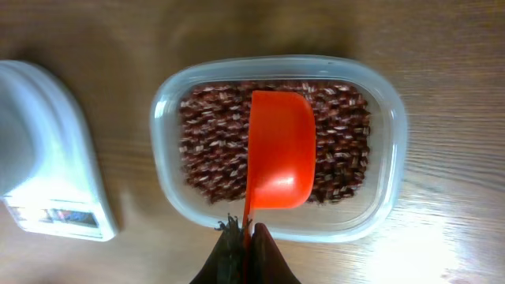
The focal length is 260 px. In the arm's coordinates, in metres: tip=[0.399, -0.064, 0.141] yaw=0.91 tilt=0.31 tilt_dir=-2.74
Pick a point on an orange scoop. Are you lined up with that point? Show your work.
Orange scoop: at (281, 158)
Where the gripper would land: (295, 137)
Gap right in the image ~ 0.008 m (as if seen from straight overhead; perspective puts the point's pixel left of the landing spot)
Gap up in the image ~ 0.026 m (as if seen from straight overhead; perspective puts the point's pixel below the landing spot)
Image right, in the arm's axes = (cos(yaw), sin(yaw)) = (cos(0.91), sin(0.91)) = (0.614, 0.790)
Image up, in the arm's axes = (-sin(yaw), cos(yaw)) = (-0.790, 0.614)
Move = gap right * image right + gap up * image up = 0.008 * (0.614, 0.790) + 0.026 * (-0.790, 0.614) = (-0.016, 0.022) m
New position = tip + move = (0.399, -0.064) + (-0.016, 0.022) = (0.383, -0.042) m
Distance to move = sqrt((-0.016)**2 + 0.022**2) = 0.027 m
Lined up (within 0.02 m)? 0.027 >= 0.02, so no
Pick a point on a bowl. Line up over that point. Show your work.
Bowl: at (339, 223)
Where the gripper would land: (295, 137)
Gap right in the image ~ 0.038 m
Gap up in the image ~ -0.040 m
Image right, in the arm's axes = (cos(yaw), sin(yaw)) = (cos(0.91), sin(0.91)) = (0.614, 0.790)
Image up, in the arm's axes = (-sin(yaw), cos(yaw)) = (-0.790, 0.614)
Move = gap right * image right + gap up * image up = 0.038 * (0.614, 0.790) + (-0.040) * (-0.790, 0.614) = (0.055, 0.005) m
New position = tip + move = (0.399, -0.064) + (0.055, 0.005) = (0.454, -0.059) m
Distance to move = sqrt(0.055**2 + 0.005**2) = 0.055 m
Already lined up (within 0.02 m)? 0.055 >= 0.02, so no
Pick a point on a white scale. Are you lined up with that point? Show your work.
White scale: at (51, 186)
Where the gripper would land: (295, 137)
Gap right in the image ~ -0.283 m
Gap up in the image ~ -0.078 m
Image right, in the arm's axes = (cos(yaw), sin(yaw)) = (cos(0.91), sin(0.91)) = (0.614, 0.790)
Image up, in the arm's axes = (-sin(yaw), cos(yaw)) = (-0.790, 0.614)
Move = gap right * image right + gap up * image up = -0.283 * (0.614, 0.790) + (-0.078) * (-0.790, 0.614) = (-0.112, -0.271) m
New position = tip + move = (0.399, -0.064) + (-0.112, -0.271) = (0.287, -0.335) m
Distance to move = sqrt((-0.112)**2 + (-0.271)**2) = 0.293 m
Lined up (within 0.02 m)? 0.293 >= 0.02, so no
